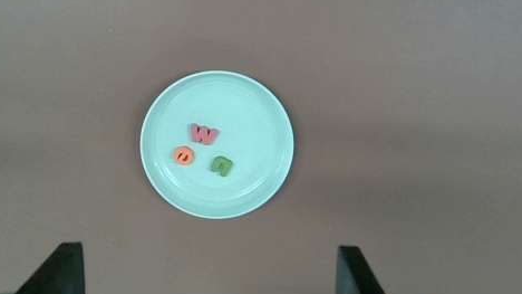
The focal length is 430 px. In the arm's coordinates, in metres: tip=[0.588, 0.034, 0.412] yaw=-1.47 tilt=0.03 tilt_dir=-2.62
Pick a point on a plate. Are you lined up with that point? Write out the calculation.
Plate: at (223, 115)
Where the gripper would land: (227, 98)
Gap right in the image ≈ -0.005 m
Gap up in the image ≈ -0.023 m
Image right, in the arm's axes = (cos(yaw), sin(yaw)) = (cos(-1.47), sin(-1.47)) = (0.101, -0.995)
Image up, in the arm's axes = (-sin(yaw), cos(yaw)) = (0.995, 0.101)
Move = gap right · image right + gap up · image up = -0.005 · (0.101, -0.995) + (-0.023) · (0.995, 0.101) = (-0.023, 0.003) m
New position = tip + move = (0.588, 0.034) + (-0.023, 0.003) = (0.565, 0.037) m
Distance to move = √((-0.023)² + 0.003²) = 0.023 m
Lined up (within 0.02 m)? 0.023 ≥ 0.02, so no
